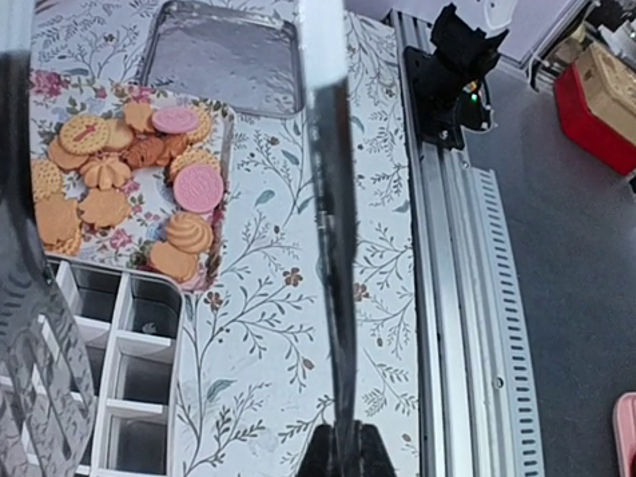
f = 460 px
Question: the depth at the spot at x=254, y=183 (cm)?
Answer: About 43.2 cm.

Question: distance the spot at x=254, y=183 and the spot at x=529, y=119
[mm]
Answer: About 499 mm.

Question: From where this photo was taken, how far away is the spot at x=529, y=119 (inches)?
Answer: About 26.7 in.

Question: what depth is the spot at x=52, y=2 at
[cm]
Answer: About 46.1 cm.

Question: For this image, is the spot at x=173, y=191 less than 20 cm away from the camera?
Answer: Nope.

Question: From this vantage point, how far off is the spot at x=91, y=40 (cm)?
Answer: About 45.2 cm.

